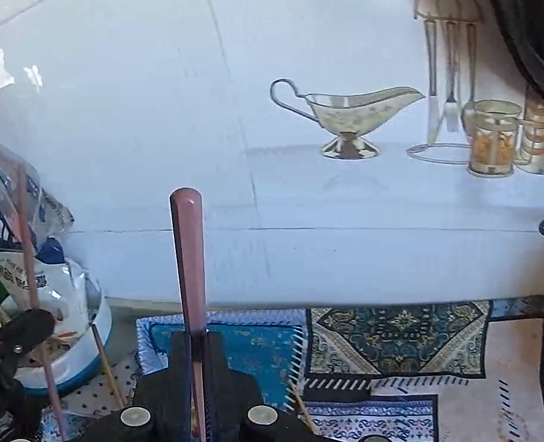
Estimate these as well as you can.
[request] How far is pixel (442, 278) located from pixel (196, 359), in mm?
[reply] 365 millimetres
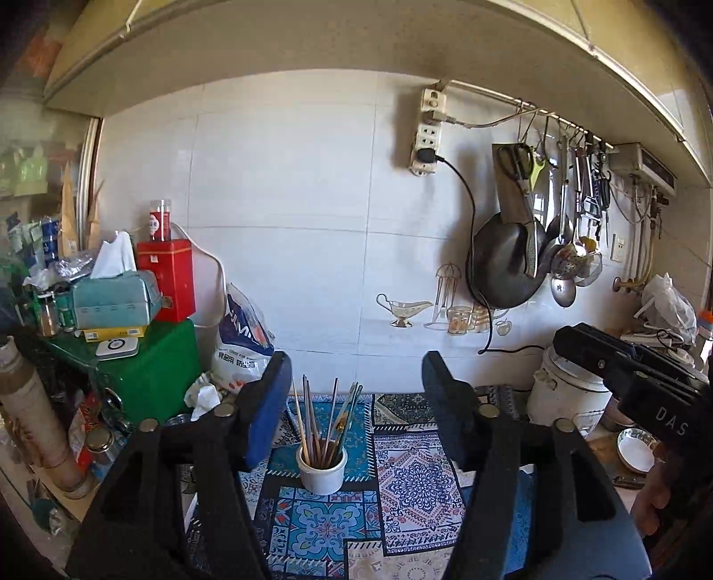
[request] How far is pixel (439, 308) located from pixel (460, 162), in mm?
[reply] 345 millimetres
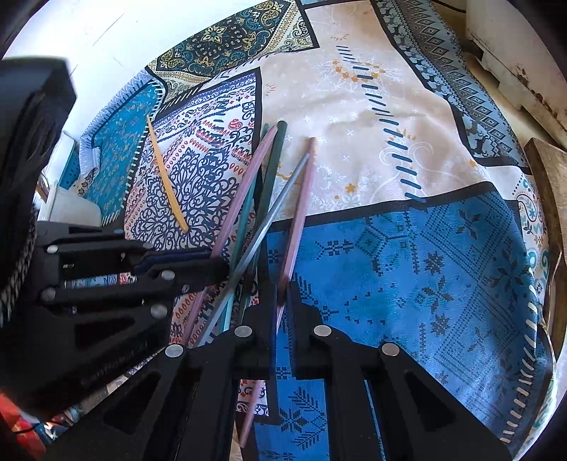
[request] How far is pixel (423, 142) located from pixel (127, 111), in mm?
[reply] 458 millimetres
